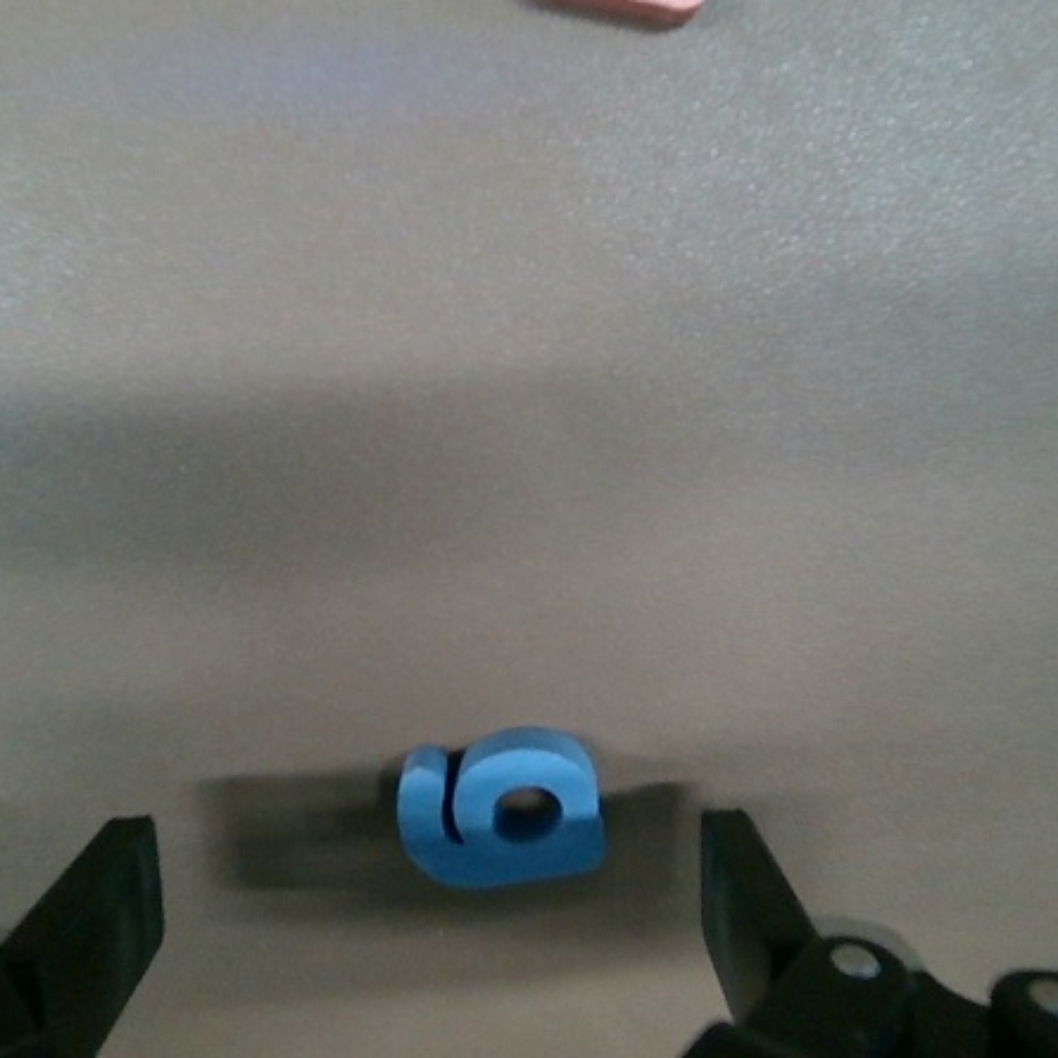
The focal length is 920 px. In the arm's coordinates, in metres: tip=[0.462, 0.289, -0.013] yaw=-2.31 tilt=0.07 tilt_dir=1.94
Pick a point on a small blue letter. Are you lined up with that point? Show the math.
Small blue letter: pixel (469, 838)
Going straight down, the gripper lands at: (432, 826)
Gap right in the picture ≈ 0.008 m
Gap up in the picture ≈ 0.006 m
Picture right, in the arm's axes = (cos(yaw), sin(yaw)) = (cos(-2.31), sin(-2.31)) = (-0.674, -0.739)
Picture up, in the arm's axes = (-sin(yaw), cos(yaw)) = (0.739, -0.674)
Move = gap right × picture right + gap up × picture up = 0.008 × (-0.674, -0.739) + 0.006 × (0.739, -0.674) = (-0.001, -0.010) m
Target = tip + move = (0.462, 0.289) + (-0.001, -0.010) = (0.461, 0.279) m
Length of the move = √((-0.001)² + (-0.010)²) = 0.010 m
Lined up (within 0.02 m)? 0.010 < 0.02, so yes
